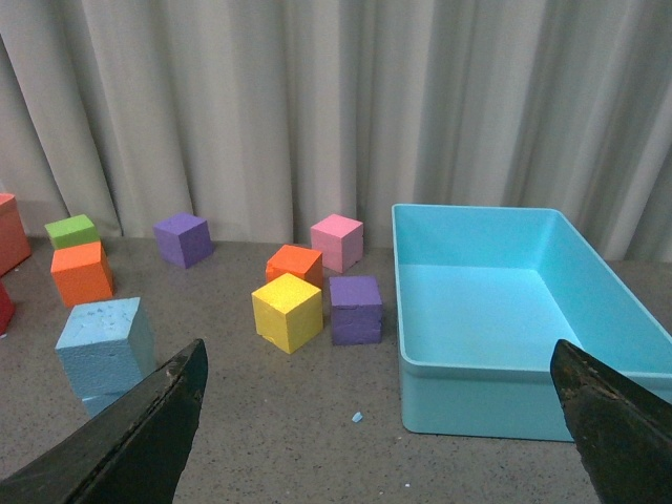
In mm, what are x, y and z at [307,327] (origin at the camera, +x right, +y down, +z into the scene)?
(-34, 82, 492)

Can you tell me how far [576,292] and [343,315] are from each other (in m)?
0.296

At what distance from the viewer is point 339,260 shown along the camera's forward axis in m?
0.639

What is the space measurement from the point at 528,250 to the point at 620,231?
18.9 cm

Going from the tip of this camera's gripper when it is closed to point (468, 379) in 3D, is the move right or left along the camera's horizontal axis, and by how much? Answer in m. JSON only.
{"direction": "right", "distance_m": 0.100}

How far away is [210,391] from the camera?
1.443 feet

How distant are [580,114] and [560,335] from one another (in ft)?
1.108

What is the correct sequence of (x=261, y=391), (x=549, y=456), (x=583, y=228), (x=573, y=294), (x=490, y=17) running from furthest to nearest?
(x=583, y=228), (x=490, y=17), (x=573, y=294), (x=261, y=391), (x=549, y=456)

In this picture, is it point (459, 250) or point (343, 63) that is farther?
point (459, 250)

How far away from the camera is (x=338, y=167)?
65.5cm

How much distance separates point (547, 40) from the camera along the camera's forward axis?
22.51 inches

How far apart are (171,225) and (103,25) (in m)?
0.284

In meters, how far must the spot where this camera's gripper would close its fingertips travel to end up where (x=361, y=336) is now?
0.399

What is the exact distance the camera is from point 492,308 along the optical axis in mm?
557

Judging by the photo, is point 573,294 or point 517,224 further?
point 517,224

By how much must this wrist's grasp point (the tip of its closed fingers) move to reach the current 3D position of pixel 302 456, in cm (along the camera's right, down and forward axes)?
(-3.8, 15.6, 27.4)

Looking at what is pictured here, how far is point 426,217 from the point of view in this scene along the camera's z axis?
621 millimetres

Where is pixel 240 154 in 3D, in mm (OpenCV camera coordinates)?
(-150, -161, 657)

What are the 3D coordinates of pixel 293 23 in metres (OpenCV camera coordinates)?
(-0.060, -0.328, 0.583)

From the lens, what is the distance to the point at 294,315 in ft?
1.536

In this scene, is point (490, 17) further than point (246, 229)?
No

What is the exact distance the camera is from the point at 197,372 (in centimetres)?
9.3

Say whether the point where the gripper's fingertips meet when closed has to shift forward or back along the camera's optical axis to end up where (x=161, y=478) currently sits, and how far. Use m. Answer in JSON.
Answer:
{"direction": "back", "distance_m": 0.022}

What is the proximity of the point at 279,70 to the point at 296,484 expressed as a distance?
53.1 cm

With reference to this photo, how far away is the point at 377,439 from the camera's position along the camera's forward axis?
1.272ft

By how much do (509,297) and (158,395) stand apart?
0.571 m

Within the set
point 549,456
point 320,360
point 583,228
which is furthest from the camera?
point 583,228
